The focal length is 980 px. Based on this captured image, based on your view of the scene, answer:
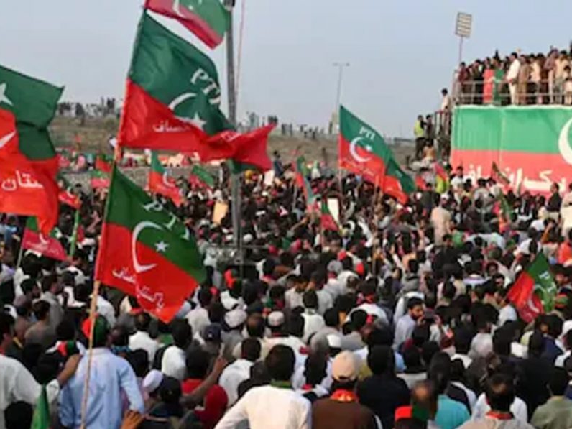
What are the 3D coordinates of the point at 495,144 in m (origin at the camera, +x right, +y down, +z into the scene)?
(5.40, -1.82, 25.32)

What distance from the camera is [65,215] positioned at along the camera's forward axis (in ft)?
49.2

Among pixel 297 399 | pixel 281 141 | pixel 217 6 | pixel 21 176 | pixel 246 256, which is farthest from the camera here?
pixel 281 141

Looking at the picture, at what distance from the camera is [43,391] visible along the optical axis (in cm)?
544

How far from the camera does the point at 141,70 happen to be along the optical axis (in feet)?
20.7

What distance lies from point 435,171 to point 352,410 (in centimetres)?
1687

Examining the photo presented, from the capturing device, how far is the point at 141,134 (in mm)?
6322

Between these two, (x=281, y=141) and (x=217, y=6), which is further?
(x=281, y=141)

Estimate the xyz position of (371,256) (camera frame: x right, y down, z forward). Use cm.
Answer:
(107, 53, 1219)

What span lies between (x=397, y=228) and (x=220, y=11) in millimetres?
6543

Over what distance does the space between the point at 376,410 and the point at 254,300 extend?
11.7ft

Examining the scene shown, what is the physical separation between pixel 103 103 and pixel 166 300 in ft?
180

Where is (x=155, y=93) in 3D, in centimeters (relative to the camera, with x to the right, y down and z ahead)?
(-86, -80, 646)

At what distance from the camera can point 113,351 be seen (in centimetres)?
622

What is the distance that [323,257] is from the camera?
37.1 ft

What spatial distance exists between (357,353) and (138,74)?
2536 mm

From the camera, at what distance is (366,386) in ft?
18.9

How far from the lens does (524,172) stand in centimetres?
2439

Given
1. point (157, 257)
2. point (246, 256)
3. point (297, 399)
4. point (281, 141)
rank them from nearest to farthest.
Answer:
point (297, 399) < point (157, 257) < point (246, 256) < point (281, 141)

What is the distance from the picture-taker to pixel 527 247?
12.9 metres

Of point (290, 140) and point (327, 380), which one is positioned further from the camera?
point (290, 140)

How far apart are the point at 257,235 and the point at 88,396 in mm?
9038

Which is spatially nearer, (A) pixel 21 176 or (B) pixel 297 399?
(B) pixel 297 399
